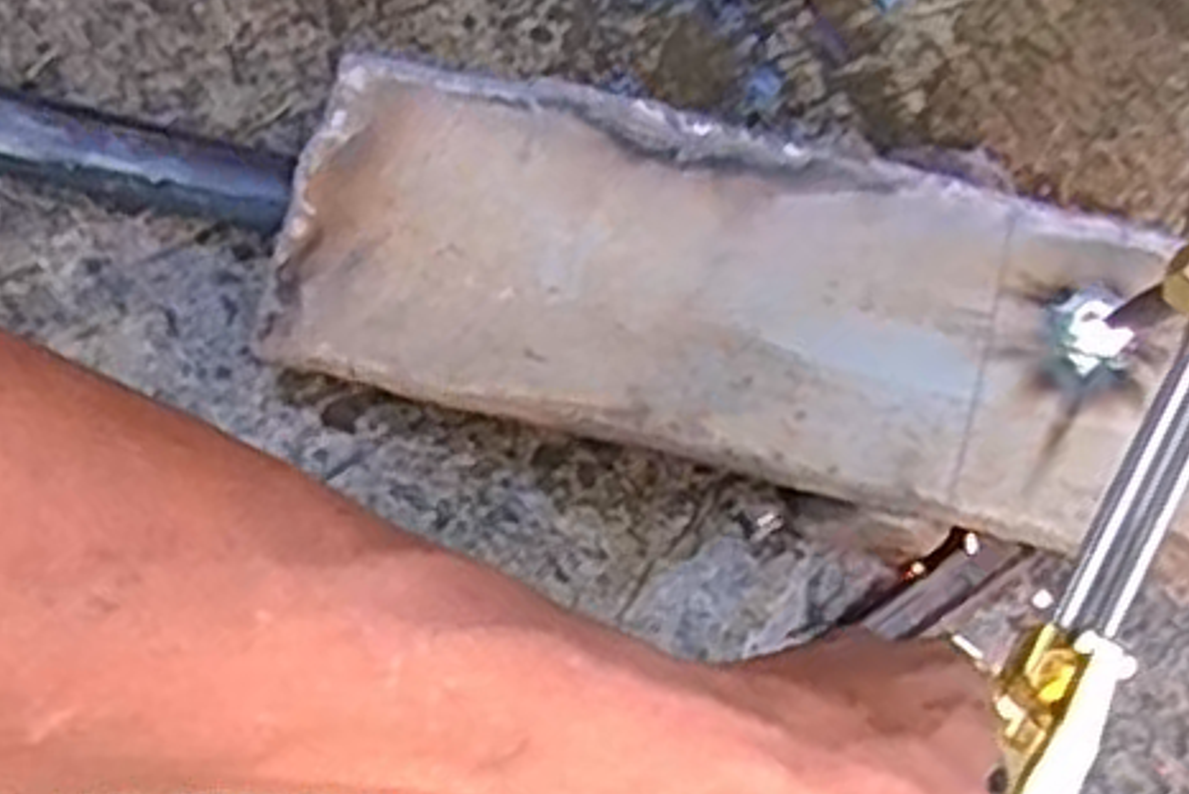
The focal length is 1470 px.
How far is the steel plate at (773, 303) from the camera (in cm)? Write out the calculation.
Edges: (289, 188), (1136, 413)
Physical span ≈ 33.8 cm
Apparent span = √((1136 − 289)² + (413 − 188)²) = 876 px
Distance from the camera = focal length × physical span / apparent span = 1470 × 33.8 / 876 = 56.7 cm
